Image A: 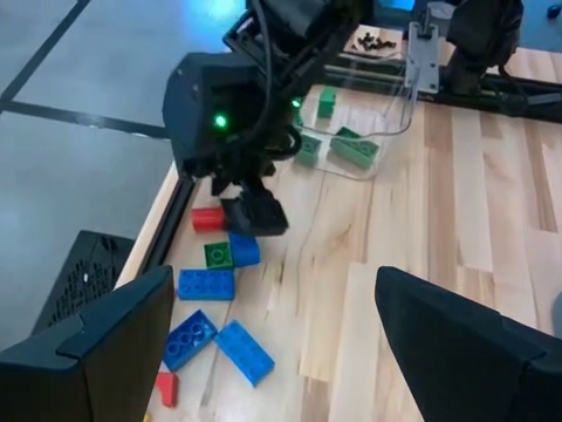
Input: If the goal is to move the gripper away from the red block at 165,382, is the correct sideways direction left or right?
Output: right
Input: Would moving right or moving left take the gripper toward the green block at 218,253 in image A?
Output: left
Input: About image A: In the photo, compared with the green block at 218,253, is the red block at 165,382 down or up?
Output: down
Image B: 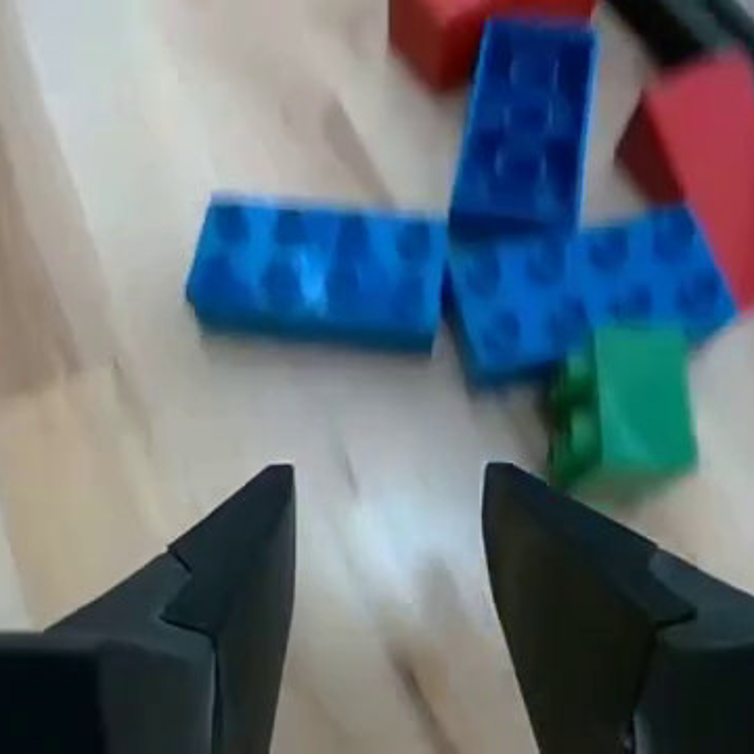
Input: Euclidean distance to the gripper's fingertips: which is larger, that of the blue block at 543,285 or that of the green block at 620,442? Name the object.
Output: blue block
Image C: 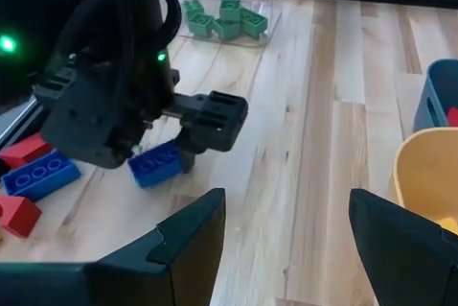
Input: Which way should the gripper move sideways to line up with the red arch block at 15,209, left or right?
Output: left
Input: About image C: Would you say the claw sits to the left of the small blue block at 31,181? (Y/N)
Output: N.
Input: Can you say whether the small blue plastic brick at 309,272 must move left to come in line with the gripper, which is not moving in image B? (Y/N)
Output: N.
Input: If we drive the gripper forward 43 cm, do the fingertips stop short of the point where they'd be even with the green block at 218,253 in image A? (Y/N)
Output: N.
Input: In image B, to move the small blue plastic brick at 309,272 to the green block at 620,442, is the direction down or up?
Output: down
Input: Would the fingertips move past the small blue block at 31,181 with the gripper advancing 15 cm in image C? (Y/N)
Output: N.
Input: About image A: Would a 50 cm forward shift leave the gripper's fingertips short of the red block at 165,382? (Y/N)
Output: N.
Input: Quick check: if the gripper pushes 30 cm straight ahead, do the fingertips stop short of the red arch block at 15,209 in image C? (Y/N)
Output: N.
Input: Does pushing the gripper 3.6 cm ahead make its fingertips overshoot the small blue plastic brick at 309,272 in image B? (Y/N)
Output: N.
